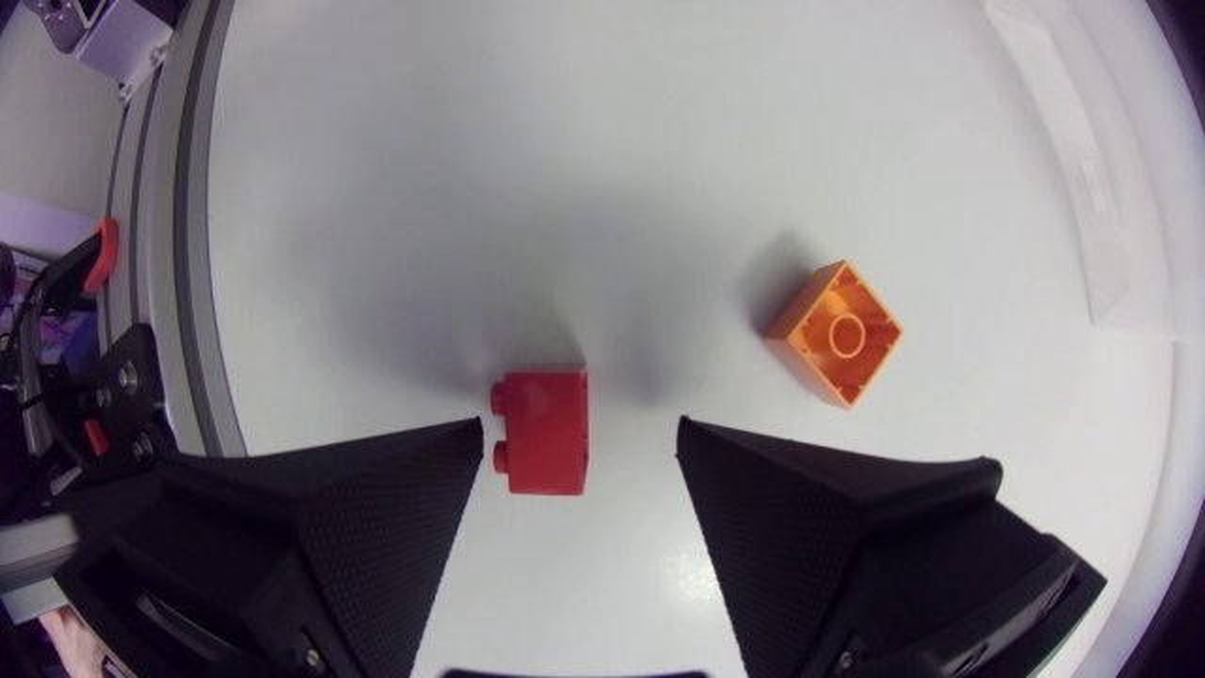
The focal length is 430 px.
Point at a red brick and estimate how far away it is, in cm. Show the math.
Location: (541, 434)
Edge pixels: (505, 432), (588, 432)
Span in pixels = 588 − 505 = 83 px
Actual span ≈ 2.1 cm
Depth = focal length × actual span / span in pixels = 430 × 2.1 / 83 = 10.9 cm
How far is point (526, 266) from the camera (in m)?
0.134
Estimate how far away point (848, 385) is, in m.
0.110
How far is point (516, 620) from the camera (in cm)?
13.0
